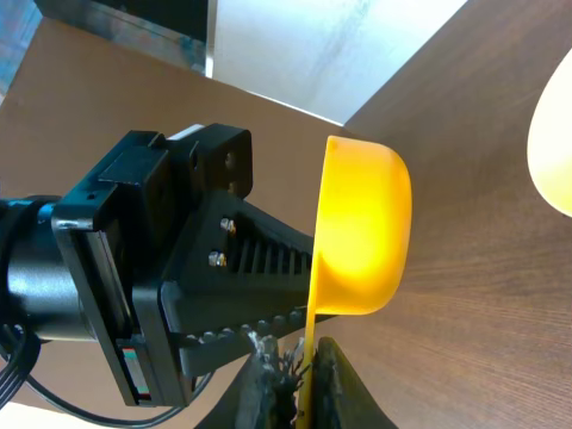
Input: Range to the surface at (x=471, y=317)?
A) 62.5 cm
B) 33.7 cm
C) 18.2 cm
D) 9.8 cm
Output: B
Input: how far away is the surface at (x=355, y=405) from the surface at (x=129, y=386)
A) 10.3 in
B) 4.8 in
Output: B
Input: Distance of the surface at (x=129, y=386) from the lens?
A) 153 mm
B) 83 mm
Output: A
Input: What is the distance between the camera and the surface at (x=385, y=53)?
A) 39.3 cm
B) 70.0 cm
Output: B
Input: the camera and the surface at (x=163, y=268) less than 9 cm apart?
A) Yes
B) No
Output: B
